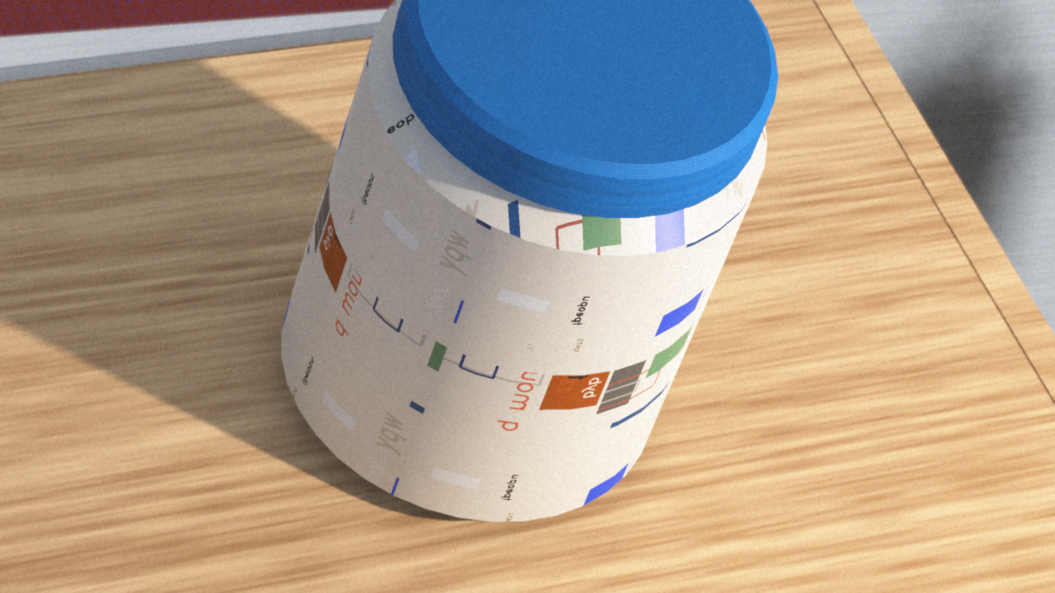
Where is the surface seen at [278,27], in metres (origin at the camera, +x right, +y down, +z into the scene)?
(-0.098, -0.106, 1.553)

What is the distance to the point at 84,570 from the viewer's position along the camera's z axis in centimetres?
77.6

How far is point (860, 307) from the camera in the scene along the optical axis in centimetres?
87.8

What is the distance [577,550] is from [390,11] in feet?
0.397

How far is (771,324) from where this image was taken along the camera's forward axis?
868 millimetres

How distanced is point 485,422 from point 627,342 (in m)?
0.034

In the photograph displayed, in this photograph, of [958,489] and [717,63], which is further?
[958,489]

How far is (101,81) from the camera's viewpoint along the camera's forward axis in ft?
2.840

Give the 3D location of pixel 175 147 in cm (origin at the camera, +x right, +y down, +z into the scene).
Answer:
(-7.7, -3.2, 85.8)

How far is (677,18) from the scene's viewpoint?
2.502 ft

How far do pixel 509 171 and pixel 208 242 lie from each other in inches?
4.93

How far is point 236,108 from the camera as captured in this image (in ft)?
2.856

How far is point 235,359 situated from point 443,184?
0.097 meters

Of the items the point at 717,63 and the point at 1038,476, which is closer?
the point at 717,63

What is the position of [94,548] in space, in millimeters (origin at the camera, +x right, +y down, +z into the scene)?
(-86, 50, 780)

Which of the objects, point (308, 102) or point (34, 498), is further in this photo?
point (308, 102)

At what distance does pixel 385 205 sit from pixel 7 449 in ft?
0.317

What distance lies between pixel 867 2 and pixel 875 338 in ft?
2.600

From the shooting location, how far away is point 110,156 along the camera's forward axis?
0.851m

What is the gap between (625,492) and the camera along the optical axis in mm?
825

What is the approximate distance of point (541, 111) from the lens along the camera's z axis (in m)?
0.736

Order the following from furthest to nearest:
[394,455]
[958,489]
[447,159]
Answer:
[958,489]
[394,455]
[447,159]

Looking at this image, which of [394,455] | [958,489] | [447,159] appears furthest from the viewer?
[958,489]
